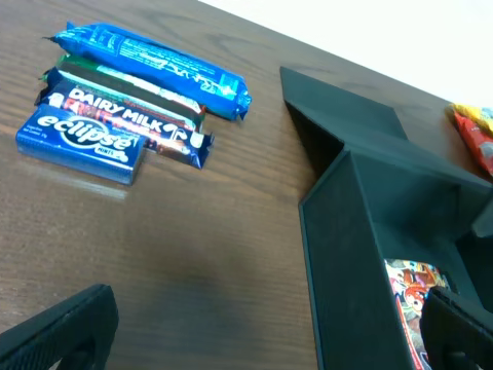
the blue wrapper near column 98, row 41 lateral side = left
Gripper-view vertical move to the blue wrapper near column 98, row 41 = up
